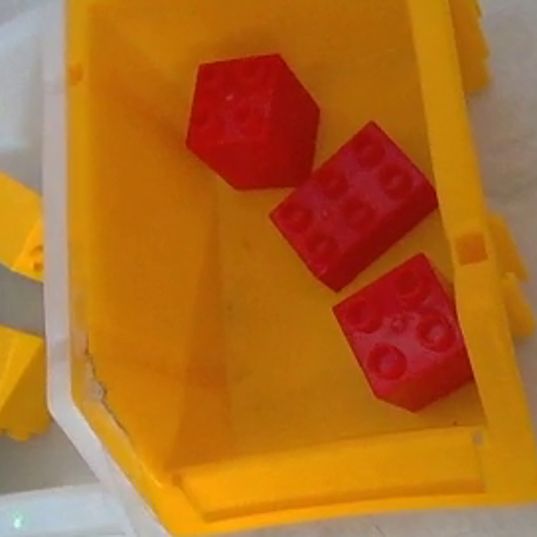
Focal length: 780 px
The red studded plastic brick near <368, 194> wider than 0.1 metres? Yes or no?
Answer: no
Answer right or left: where is the orange-yellow bin near <220, 382> relative to the red studded plastic brick near <368, 194> in the photo?
Answer: left
With the red studded plastic brick near <368, 194> as the fixed target, is the orange-yellow bin near <220, 382> moved down or up in the image?
Answer: up
